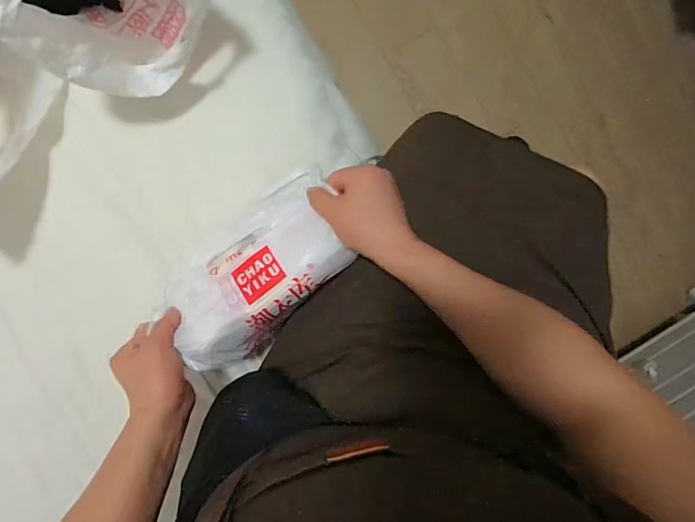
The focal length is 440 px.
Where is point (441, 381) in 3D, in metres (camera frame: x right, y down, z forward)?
(0.076, 0.098, 0.352)

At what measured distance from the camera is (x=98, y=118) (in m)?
0.468

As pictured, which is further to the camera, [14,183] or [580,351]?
[14,183]

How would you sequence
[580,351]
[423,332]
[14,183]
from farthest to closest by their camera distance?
[14,183]
[423,332]
[580,351]

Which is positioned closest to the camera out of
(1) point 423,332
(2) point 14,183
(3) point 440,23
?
(1) point 423,332

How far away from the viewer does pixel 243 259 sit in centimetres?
41.8

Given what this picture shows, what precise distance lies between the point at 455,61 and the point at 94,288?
0.814 m

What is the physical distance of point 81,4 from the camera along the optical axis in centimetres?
45.3

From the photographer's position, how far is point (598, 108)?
94.9 centimetres

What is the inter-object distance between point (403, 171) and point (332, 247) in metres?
0.141

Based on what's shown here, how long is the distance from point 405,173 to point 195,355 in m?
0.284

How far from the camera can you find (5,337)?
1.555 ft

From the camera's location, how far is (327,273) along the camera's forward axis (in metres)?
0.409

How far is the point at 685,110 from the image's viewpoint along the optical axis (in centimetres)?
91.0

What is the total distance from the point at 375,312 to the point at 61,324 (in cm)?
35.0

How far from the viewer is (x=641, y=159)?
997mm

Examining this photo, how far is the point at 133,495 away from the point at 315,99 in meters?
0.412

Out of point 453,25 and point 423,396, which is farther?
point 453,25

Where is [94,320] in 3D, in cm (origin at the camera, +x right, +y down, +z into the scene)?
(-28.1, 6.6, 48.9)

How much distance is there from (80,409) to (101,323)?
0.313ft

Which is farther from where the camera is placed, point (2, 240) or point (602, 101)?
point (602, 101)

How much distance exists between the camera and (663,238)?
0.996 meters

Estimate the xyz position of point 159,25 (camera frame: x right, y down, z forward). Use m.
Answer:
(-0.186, -0.233, 0.435)
